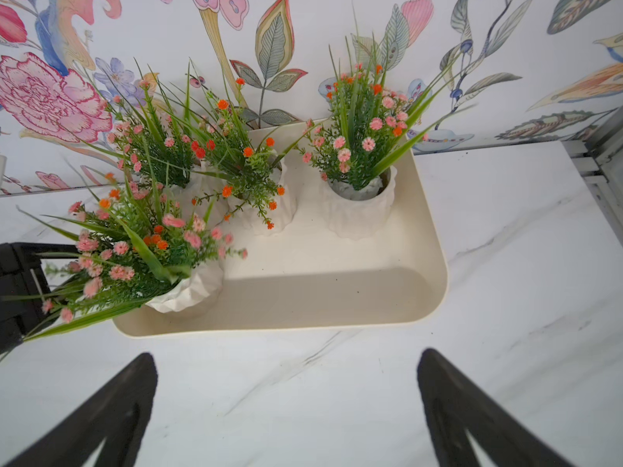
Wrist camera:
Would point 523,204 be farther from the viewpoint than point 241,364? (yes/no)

yes

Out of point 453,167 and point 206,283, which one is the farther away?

point 453,167

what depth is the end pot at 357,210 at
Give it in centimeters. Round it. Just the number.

30

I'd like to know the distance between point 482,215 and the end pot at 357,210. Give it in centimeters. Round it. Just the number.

18

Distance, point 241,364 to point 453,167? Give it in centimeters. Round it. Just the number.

38

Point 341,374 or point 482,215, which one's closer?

point 341,374

